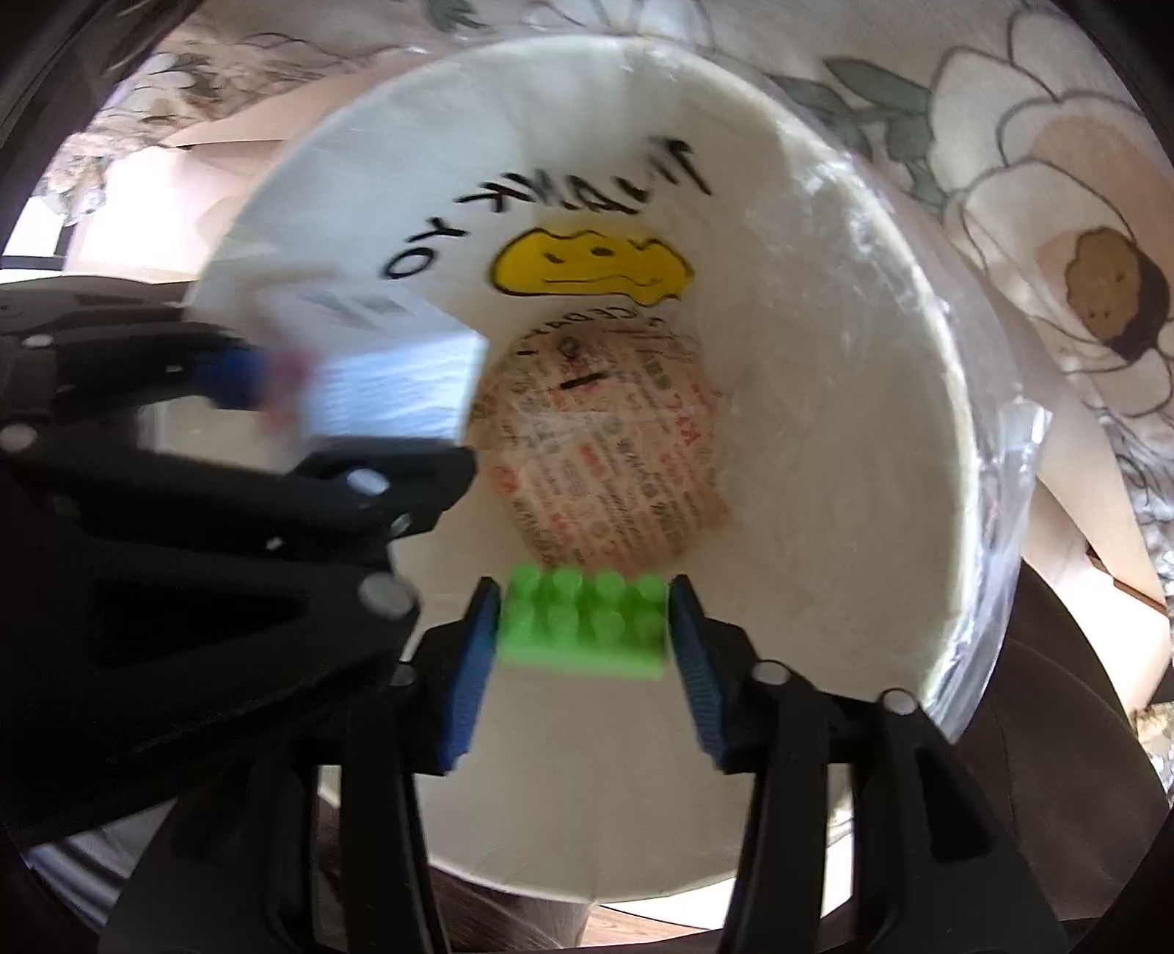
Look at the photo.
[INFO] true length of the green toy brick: 3.9 cm
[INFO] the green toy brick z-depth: 9.8 cm
